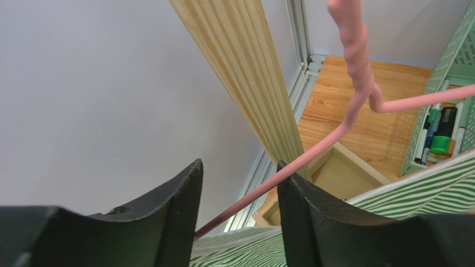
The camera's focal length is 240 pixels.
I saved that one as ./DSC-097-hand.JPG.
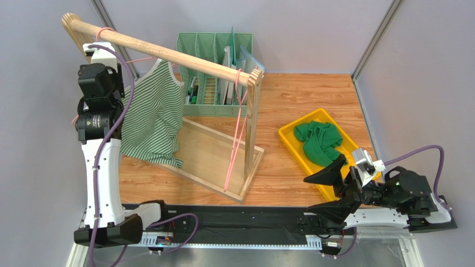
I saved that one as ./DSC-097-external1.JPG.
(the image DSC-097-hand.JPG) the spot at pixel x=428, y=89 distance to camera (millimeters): 497
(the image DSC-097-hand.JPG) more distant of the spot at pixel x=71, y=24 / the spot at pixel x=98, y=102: spot at pixel x=98, y=102
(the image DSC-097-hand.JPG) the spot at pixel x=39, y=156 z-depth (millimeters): 220
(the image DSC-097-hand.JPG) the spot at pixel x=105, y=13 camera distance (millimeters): 232
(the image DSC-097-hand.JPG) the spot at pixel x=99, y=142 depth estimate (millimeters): 264
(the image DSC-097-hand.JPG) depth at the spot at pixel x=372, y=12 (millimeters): 516
